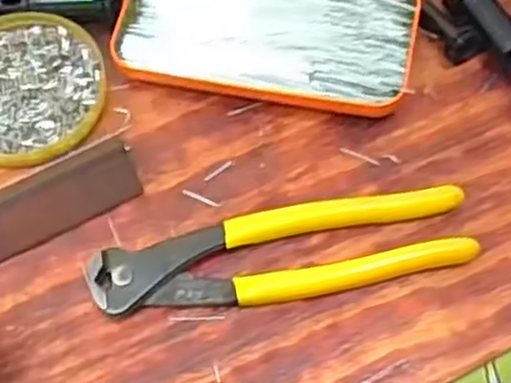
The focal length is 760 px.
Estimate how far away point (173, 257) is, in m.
0.33
